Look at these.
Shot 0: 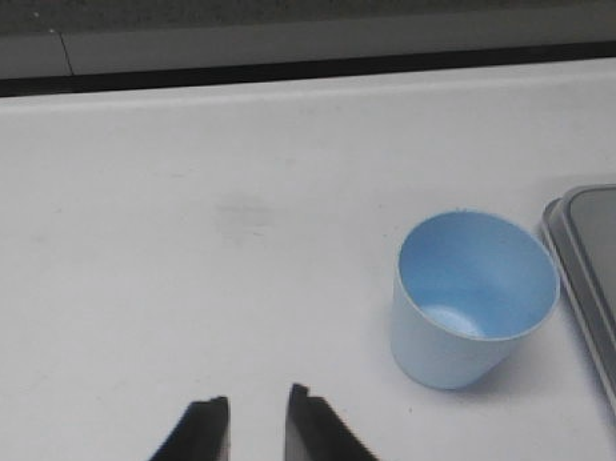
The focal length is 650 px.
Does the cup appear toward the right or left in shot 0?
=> right
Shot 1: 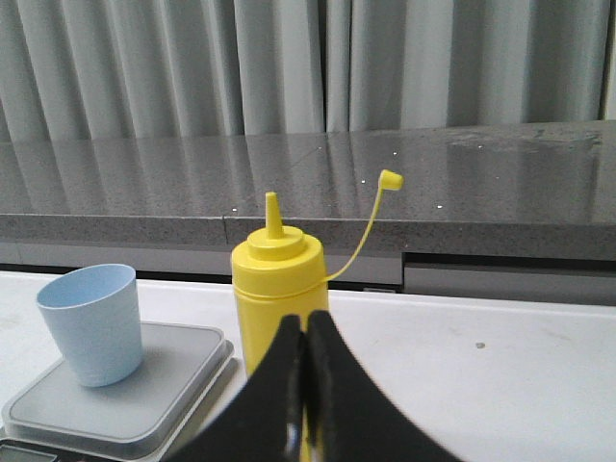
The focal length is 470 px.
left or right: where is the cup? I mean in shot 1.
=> left
